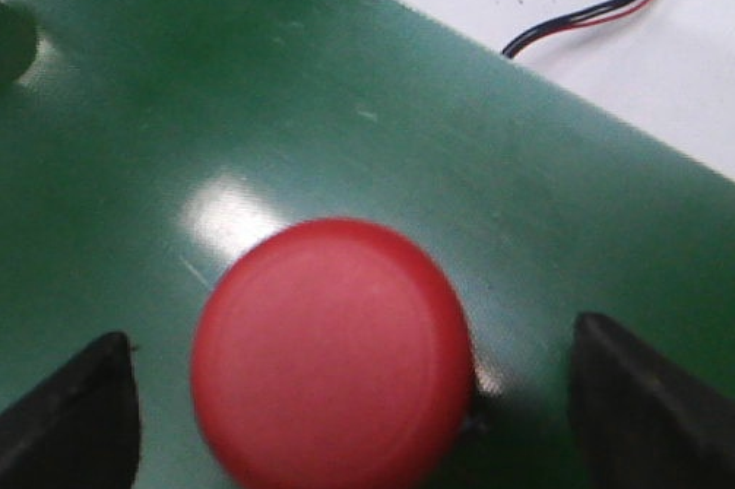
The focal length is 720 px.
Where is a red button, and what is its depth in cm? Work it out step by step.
Position in the image: (330, 368)
Endpoints: (192, 367), (471, 367)
Span in pixels = 471 − 192 = 279 px
Real span ≈ 3.7 cm
Depth = focal length × real span ÷ span in pixels = 720 × 3.7 ÷ 279 = 9.5 cm
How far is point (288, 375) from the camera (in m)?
0.092
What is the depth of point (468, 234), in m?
0.169
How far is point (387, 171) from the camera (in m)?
0.177
